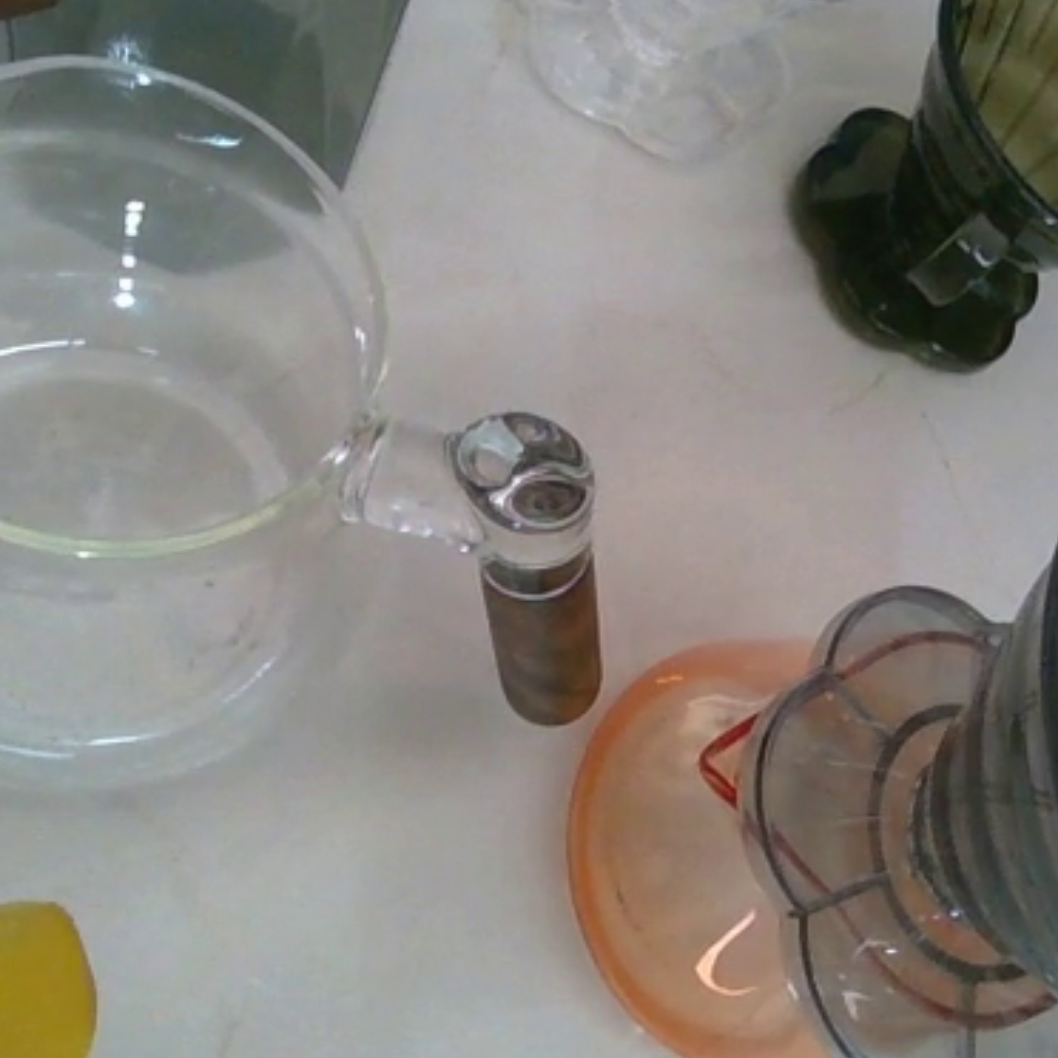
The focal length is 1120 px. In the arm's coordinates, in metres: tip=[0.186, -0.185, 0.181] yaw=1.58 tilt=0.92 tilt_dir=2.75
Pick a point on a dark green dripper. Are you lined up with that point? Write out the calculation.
Dark green dripper: pixel (1053, 146)
Where the gripper would land, going straight down: (283, 977)
Error right in the image ≈ 0.209 m
Error up in the image ≈ 0.250 m
Image right, in the arm's axes = (cos(yaw), sin(yaw)) = (cos(1.58), sin(1.58)) = (-0.009, 1.000)
Image up, in the arm's axes = (-sin(yaw), cos(yaw)) = (-1.000, -0.009)
Move = error right × image right + error up × image up = 0.209 × (-0.009, 1.000) + 0.250 × (-1.000, -0.009) = (-0.252, 0.207) m
New position = tip + move = (0.186, -0.185) + (-0.252, 0.207) = (-0.066, 0.022) m
Length of the move = √((-0.252)² + 0.207²) = 0.326 m
Lined up (within 0.02 m)? 0.326 ≥ 0.02, so no
